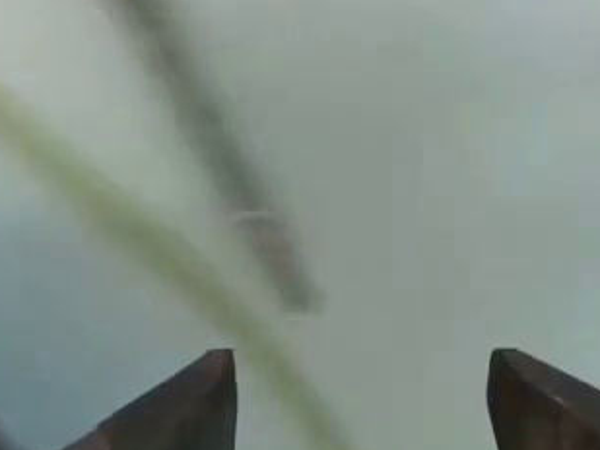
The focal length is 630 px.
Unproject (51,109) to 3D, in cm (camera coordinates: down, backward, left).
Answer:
(-2.7, -15.0, 5.8)

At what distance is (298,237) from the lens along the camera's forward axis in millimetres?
168

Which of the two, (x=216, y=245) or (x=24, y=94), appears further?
(x=216, y=245)

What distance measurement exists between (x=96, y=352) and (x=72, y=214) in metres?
0.044

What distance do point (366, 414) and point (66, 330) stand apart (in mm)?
94

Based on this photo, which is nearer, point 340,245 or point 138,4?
point 138,4

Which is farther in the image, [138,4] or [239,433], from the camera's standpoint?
[239,433]

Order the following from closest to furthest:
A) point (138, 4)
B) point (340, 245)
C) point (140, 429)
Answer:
point (140, 429) < point (138, 4) < point (340, 245)

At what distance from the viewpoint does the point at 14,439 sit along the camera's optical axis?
0.642 feet

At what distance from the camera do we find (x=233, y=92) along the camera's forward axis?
149mm

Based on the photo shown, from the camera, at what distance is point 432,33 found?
0.471 feet

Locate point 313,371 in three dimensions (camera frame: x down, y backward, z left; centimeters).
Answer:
(4.5, -19.0, -0.4)

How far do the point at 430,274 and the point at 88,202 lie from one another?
0.093 m

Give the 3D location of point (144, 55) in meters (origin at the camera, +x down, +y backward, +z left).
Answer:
(-0.038, -0.145, 0.035)

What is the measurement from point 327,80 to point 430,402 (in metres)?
0.109

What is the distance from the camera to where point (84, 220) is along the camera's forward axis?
0.164 m

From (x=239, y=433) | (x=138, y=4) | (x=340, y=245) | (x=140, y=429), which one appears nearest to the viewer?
(x=140, y=429)

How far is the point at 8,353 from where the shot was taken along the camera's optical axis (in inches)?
7.12

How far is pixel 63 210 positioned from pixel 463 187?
0.336 ft

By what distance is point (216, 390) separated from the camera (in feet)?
0.285

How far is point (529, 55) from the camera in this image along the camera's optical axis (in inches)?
5.77

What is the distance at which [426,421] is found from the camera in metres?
0.198
